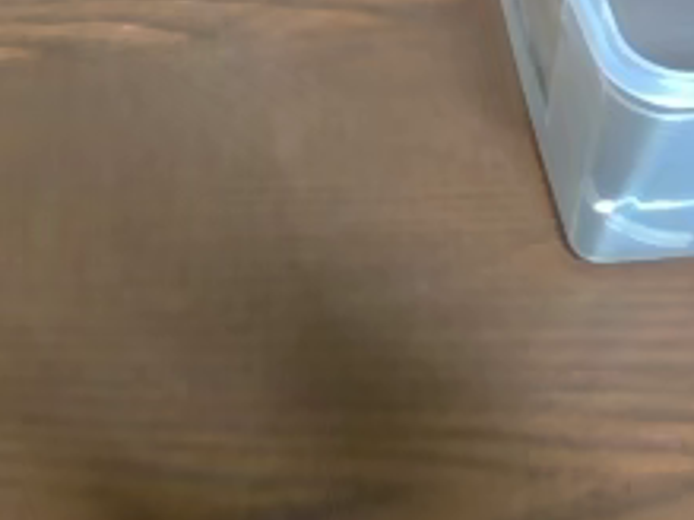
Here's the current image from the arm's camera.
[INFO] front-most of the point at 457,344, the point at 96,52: the point at 457,344
